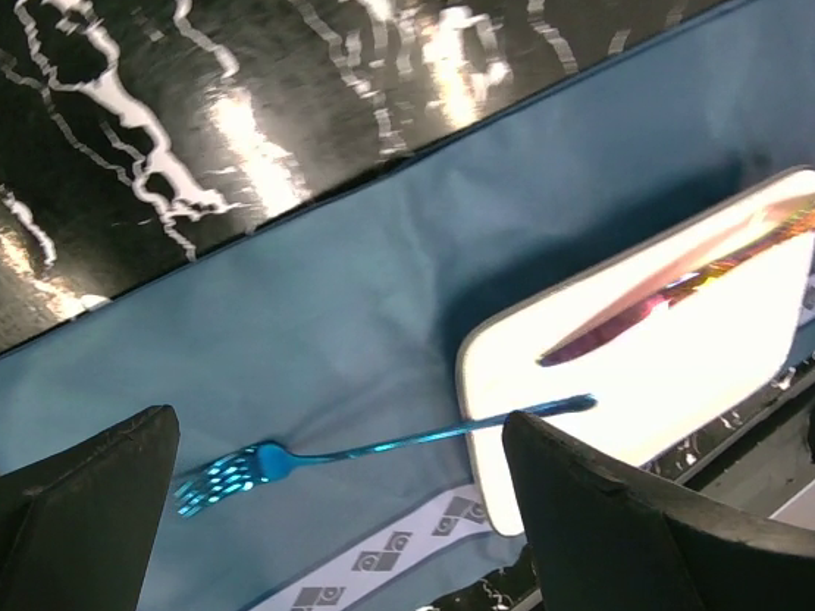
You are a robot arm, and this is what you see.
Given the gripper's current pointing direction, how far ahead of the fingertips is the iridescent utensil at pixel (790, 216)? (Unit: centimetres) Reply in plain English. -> The along-axis distance from the fingertips to the iridescent utensil at pixel (790, 216) works out to 18.7 centimetres.
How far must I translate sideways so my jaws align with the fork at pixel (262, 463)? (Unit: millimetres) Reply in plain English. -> The TCP must translate sideways to align with the fork at pixel (262, 463), by 40 millimetres to the left.
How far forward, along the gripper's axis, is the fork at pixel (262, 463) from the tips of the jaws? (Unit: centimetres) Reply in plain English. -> Along the gripper's pointing direction, the fork at pixel (262, 463) lies ahead of the fingertips by 5.6 centimetres.
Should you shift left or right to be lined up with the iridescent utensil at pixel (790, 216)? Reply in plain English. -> Aligning the TCP with the iridescent utensil at pixel (790, 216) requires a shift to the right.
